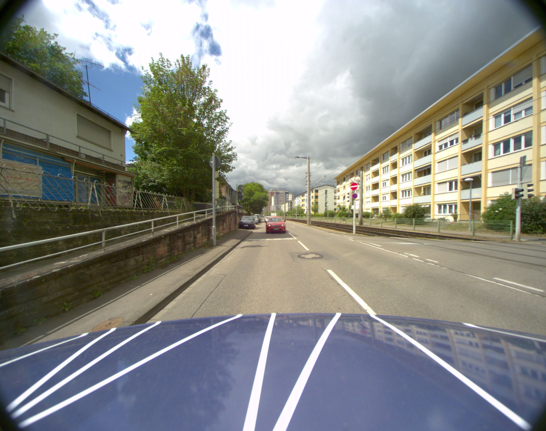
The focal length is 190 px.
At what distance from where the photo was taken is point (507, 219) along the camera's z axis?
42.6ft

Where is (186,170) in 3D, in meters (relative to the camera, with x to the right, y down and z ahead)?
(-5.65, -3.00, 12.32)

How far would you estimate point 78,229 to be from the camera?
5542 millimetres

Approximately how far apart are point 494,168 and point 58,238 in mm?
29284

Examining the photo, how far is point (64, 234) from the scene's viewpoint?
5170mm

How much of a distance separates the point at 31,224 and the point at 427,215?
33.5 metres

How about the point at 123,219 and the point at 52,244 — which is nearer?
the point at 52,244

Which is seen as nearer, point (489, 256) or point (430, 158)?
point (489, 256)

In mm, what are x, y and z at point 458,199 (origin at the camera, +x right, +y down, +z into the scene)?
(20218, -1958, 20969)

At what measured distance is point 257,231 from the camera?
785 inches

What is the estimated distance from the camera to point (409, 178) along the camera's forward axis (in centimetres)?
3008

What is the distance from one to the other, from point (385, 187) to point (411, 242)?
30.5m

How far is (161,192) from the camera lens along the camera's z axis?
63.3ft

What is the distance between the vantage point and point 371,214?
1485 inches

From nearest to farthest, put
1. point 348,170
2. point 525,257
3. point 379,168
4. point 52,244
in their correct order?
point 52,244, point 525,257, point 379,168, point 348,170

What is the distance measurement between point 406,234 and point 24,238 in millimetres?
20678

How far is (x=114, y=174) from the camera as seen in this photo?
13.2m

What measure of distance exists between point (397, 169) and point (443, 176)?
9811 mm

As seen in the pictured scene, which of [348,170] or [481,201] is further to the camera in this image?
[348,170]

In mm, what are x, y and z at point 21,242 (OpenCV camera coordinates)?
(-5593, 549, 4242)

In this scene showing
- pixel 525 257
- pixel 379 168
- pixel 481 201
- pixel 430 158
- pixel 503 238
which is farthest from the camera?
pixel 379 168

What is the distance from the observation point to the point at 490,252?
7651 millimetres

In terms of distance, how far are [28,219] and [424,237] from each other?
19.6 meters
